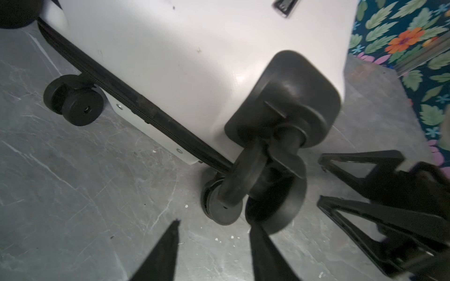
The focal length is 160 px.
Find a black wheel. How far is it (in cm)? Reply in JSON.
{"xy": [57, 90], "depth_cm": 21.8}
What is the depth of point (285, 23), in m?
0.11
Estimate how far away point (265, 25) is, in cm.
10.4
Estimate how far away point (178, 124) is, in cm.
15.1
